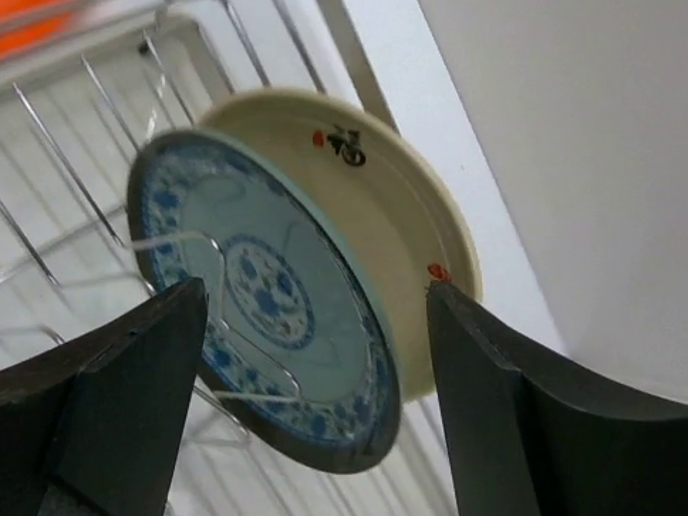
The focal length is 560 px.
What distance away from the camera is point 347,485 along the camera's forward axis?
364 millimetres

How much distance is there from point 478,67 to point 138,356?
0.387 meters

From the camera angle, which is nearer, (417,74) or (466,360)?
(466,360)

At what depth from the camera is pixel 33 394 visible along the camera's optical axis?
0.072m

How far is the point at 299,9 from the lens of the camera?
0.357 m

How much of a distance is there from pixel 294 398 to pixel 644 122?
291 mm

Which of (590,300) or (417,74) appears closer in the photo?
(417,74)

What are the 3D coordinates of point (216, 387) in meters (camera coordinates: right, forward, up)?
(-0.062, 0.273, -0.062)

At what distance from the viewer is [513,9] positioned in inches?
14.70

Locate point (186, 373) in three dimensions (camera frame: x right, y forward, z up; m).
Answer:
(-0.037, 0.132, -0.027)

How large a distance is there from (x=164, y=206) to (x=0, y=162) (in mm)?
87

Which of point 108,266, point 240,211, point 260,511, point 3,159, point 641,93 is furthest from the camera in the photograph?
point 641,93

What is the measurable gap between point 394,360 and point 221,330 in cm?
10.1

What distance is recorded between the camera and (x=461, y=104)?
1.483ft

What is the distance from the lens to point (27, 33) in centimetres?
25.5

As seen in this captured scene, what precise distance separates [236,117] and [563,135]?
0.931ft

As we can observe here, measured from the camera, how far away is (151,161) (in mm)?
209

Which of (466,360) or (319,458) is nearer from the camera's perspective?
(466,360)

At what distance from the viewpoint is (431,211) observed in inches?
7.57

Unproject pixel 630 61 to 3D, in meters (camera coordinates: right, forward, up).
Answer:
(0.180, 0.343, 0.123)

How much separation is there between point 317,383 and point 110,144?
0.155 meters

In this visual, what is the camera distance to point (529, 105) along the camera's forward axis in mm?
411

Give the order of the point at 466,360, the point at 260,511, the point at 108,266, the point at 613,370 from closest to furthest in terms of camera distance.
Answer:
the point at 466,360
the point at 108,266
the point at 260,511
the point at 613,370
